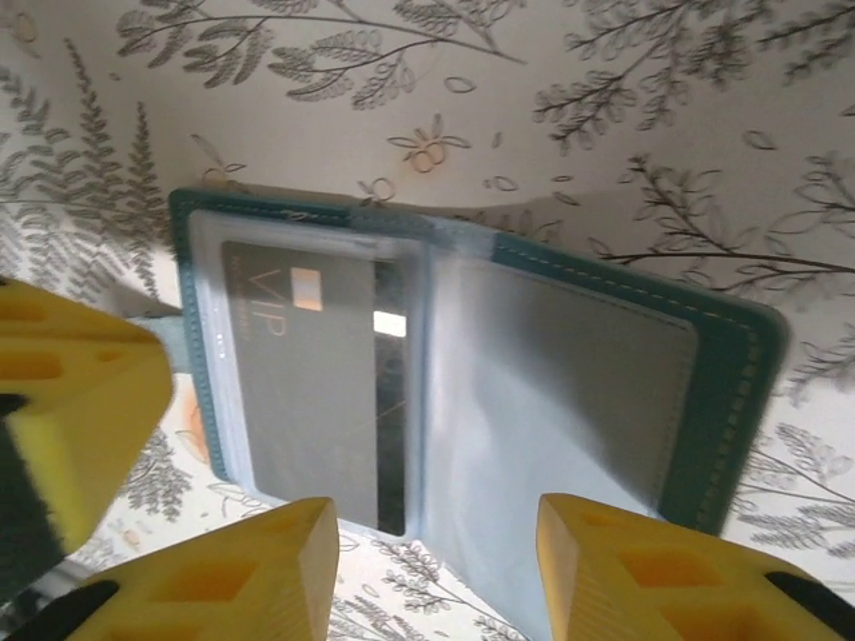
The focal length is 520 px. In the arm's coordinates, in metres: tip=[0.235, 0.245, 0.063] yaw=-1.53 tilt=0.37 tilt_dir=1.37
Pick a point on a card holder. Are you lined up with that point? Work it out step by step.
Card holder: at (458, 370)
Where the gripper would land: (492, 412)
Gap right in the picture ~ -0.010 m
Gap up in the picture ~ 0.009 m
Picture right, in the arm's axes = (cos(yaw), sin(yaw)) = (cos(-1.53), sin(-1.53)) = (0.041, -0.999)
Picture up, in the arm's axes = (-sin(yaw), cos(yaw)) = (0.999, 0.041)
Move = gap right * picture right + gap up * picture up = -0.010 * (0.041, -0.999) + 0.009 * (0.999, 0.041) = (0.009, 0.010) m
Goal = tip + move = (0.235, 0.245) + (0.009, 0.010) = (0.244, 0.255) m
Length of the move = sqrt(0.009**2 + 0.010**2) = 0.013 m
Lined up (within 0.02 m)? 0.013 < 0.02, so yes
